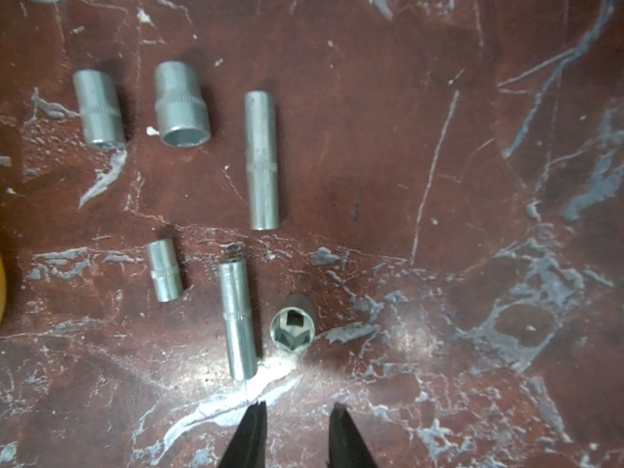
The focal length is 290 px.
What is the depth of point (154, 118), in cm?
12.1
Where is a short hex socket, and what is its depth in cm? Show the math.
Pixel: (182, 117)
Edge pixels: (155, 107), (203, 100)
Span in pixels = sqrt((203 - 155)^2 + (107 - 100)^2) = 49 px
True span: about 1.7 cm
Distance from the camera = focal length * true span / span in pixels = 290 * 1.7 / 49 = 10.1 cm
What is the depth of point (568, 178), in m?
0.105
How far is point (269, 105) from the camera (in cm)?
10.5
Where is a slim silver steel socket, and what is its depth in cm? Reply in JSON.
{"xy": [260, 106], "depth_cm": 10.4}
